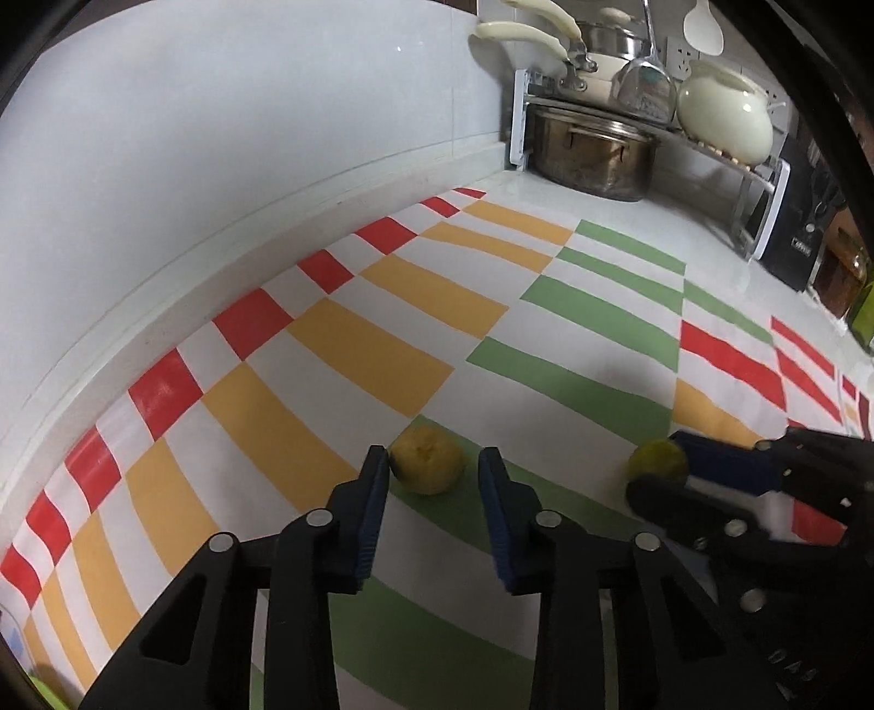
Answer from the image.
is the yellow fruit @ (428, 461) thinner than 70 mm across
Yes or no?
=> yes
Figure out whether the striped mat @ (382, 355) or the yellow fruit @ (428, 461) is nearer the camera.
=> Closer: the yellow fruit
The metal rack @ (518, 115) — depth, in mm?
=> 359 mm from the camera.
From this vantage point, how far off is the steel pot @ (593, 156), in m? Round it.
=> Around 0.34 m.
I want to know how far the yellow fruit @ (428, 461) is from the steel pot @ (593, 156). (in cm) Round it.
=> It's about 44 cm.
